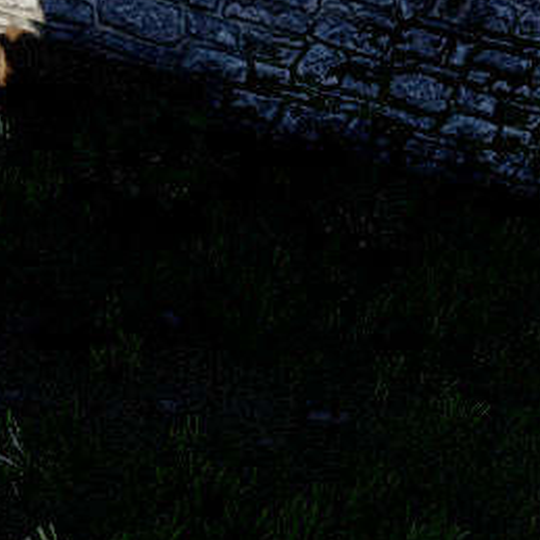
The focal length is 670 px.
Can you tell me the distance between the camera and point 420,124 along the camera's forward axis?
41.3 ft

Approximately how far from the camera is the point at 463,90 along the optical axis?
1196cm

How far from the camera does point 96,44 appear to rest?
452 inches

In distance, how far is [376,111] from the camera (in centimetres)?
1237

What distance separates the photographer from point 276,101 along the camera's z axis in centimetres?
1225
